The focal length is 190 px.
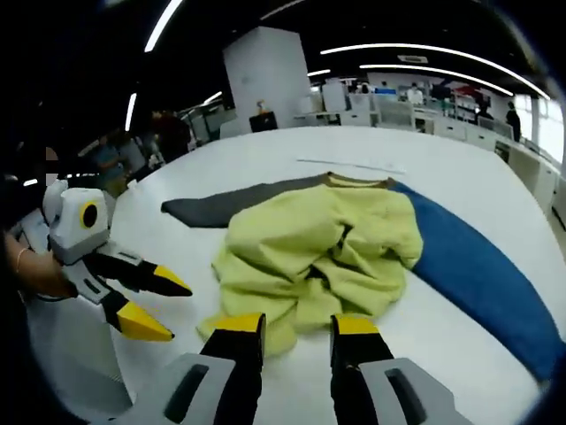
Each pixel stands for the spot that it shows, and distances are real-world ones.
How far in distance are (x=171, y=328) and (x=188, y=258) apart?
117 millimetres

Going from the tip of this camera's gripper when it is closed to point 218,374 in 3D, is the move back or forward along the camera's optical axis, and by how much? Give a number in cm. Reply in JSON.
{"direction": "back", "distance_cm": 8.1}

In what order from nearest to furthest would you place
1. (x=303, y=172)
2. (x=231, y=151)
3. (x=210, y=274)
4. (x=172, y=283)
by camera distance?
(x=172, y=283)
(x=210, y=274)
(x=303, y=172)
(x=231, y=151)

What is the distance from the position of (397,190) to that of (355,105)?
7.447 feet

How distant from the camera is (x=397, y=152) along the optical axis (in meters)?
0.46

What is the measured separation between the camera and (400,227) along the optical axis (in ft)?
0.66

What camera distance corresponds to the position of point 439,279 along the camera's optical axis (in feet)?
0.45

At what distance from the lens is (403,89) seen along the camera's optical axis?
3.89 meters

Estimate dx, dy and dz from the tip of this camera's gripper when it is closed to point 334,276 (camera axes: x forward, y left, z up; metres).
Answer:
(0.026, -0.025, 0.013)

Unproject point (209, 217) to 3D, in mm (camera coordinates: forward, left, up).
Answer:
(331, 157, 18)

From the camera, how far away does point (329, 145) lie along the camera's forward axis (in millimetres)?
593

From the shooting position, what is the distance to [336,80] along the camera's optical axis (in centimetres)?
184.6

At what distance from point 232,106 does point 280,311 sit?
370.2cm

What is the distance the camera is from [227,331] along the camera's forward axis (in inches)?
3.05

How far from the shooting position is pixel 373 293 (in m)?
0.14

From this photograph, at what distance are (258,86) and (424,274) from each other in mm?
3160

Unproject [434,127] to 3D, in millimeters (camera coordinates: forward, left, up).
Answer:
(1398, -1552, 1083)

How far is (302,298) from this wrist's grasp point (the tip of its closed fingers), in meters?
0.03

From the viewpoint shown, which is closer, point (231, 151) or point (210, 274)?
point (210, 274)

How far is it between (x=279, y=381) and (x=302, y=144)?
0.71 meters

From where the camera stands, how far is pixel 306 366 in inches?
4.51

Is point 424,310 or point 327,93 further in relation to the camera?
point 327,93

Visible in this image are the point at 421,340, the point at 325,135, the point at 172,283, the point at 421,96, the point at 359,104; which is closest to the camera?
the point at 421,340

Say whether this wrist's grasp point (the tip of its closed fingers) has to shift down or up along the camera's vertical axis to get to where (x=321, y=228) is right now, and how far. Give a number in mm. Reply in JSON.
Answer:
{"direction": "up", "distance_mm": 54}

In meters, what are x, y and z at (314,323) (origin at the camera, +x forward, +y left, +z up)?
(0.135, -0.018, -0.077)

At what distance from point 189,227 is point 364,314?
33.0 cm

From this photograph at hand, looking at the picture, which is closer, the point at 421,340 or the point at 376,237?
the point at 421,340
